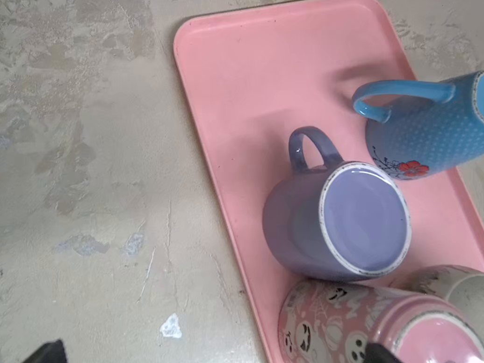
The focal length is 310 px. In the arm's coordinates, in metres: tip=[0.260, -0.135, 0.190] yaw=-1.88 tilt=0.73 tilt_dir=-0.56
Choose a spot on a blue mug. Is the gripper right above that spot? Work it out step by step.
Blue mug: pixel (454, 119)
Spot straight below the gripper: (165, 268)
Gap right in the picture ≈ 0.226 m
Gap up in the picture ≈ 0.109 m
Picture right, in the arm's axes = (cos(yaw), sin(yaw)) = (cos(-1.88), sin(-1.88)) = (-0.304, -0.953)
Picture up, in the arm's axes = (-sin(yaw), cos(yaw)) = (0.953, -0.304)
Move = gap right × picture right + gap up × picture up = 0.226 × (-0.304, -0.953) + 0.109 × (0.953, -0.304) = (0.035, -0.249) m
New position = tip + move = (0.260, -0.135) + (0.035, -0.249) = (0.295, -0.384) m
Distance to move = √(0.035² + (-0.249)²) = 0.251 m
Lined up (within 0.02 m)? 0.251 ≥ 0.02, so no
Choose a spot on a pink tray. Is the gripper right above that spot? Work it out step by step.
Pink tray: pixel (273, 66)
Spot straight below the gripper: (165, 268)
Gap right in the picture ≈ 0.111 m
Gap up in the picture ≈ 0.189 m
Picture right, in the arm's axes = (cos(yaw), sin(yaw)) = (cos(-1.88), sin(-1.88)) = (-0.304, -0.953)
Picture up, in the arm's axes = (-sin(yaw), cos(yaw)) = (0.953, -0.304)
Move = gap right × picture right + gap up × picture up = 0.111 × (-0.304, -0.953) + 0.189 × (0.953, -0.304) = (0.146, -0.163) m
New position = tip + move = (0.260, -0.135) + (0.146, -0.163) = (0.406, -0.298) m
Distance to move = √(0.146² + (-0.163)²) = 0.219 m
Lined up (within 0.02 m)? 0.219 ≥ 0.02, so no
